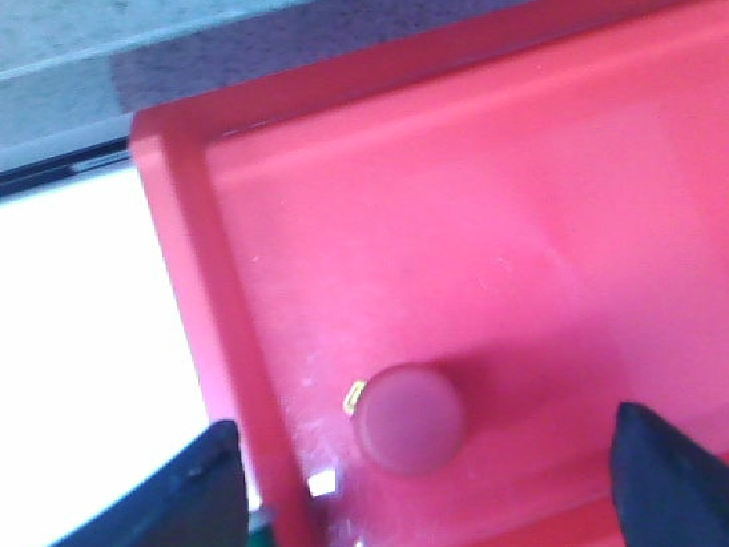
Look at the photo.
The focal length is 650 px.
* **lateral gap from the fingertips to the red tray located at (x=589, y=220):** Right 0.076 m.
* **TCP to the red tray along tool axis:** 0.208 m.
